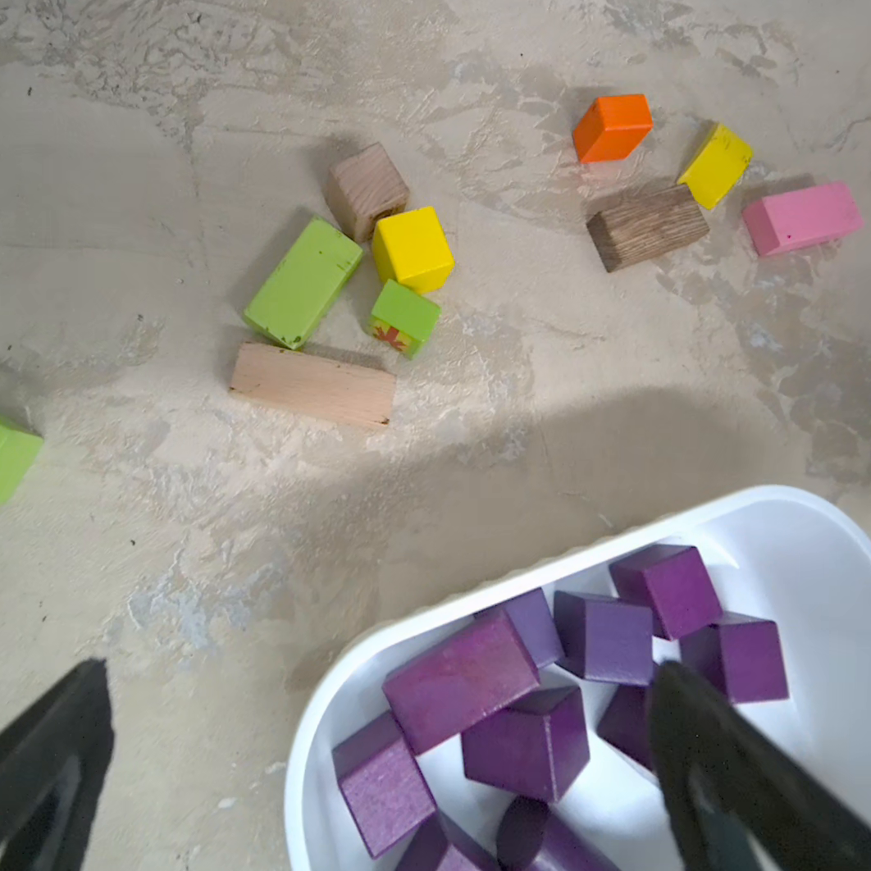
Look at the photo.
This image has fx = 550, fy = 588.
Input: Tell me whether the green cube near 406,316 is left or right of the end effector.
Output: right
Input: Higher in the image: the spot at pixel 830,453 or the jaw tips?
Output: the spot at pixel 830,453
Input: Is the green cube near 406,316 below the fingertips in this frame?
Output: no
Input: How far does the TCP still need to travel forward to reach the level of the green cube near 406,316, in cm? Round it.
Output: around 17 cm
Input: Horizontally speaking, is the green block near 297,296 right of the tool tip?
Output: no
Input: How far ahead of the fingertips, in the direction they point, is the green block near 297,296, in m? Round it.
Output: around 0.19 m
